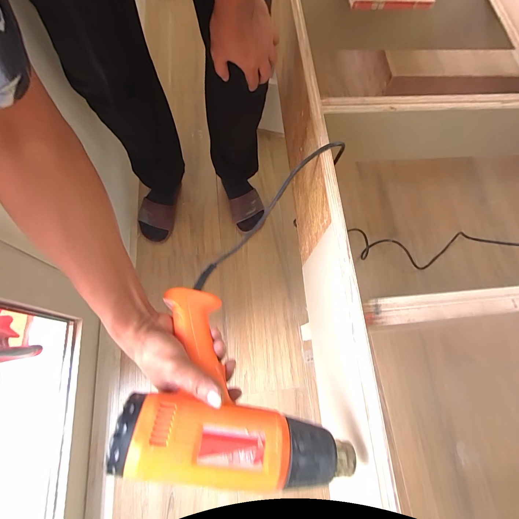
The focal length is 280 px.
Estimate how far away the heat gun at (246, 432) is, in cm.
29.4
